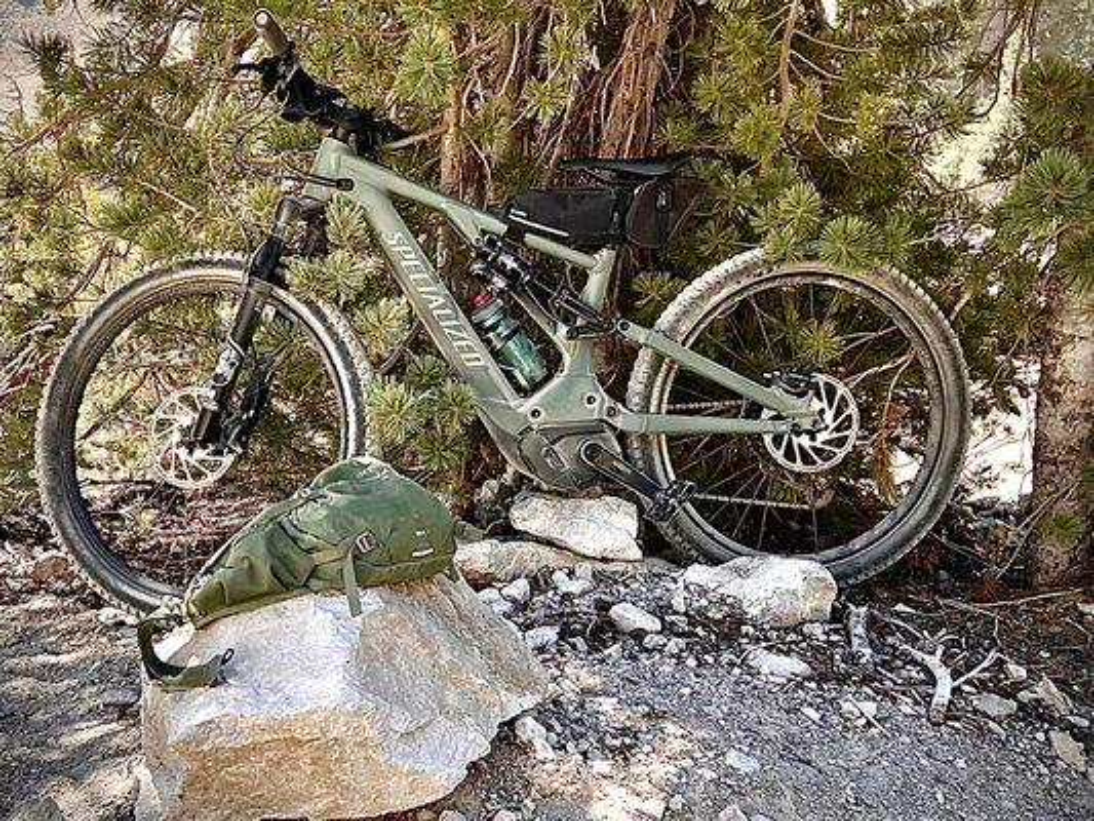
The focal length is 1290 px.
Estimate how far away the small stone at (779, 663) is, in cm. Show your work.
Endpoints: (746, 657), (811, 674)
Real size ≈ 14.7 cm
Size in the image = √((811 − 746)² + (674 − 657)²) = 67 px
Distance = focal length × real size / size in the image = 1290 × 14.7 / 67 = 283.0 cm
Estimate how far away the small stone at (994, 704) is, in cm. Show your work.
Endpoints: (972, 697), (1015, 712)
Real size ≈ 9.9 cm
Size in the image = √((1015 − 972)² + (712 − 697)²) = 46 px
Distance = focal length × real size / size in the image = 1290 × 9.9 / 46 = 277.6 cm
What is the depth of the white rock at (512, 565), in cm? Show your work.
Endpoints: (464, 577), (580, 557)
Real size ≈ 28.6 cm
Size in the image = √((580 − 464)² + (577 − 557)²) = 118 px
Distance = focal length × real size / size in the image = 1290 × 28.6 / 118 = 312.7 cm
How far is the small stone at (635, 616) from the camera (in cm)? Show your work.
Endpoints: (610, 607), (659, 631)
Real size ≈ 12.4 cm
Size in the image = √((659 − 610)² + (631 − 607)²) = 55 px
Distance = focal length × real size / size in the image = 1290 × 12.4 / 55 = 290.8 cm
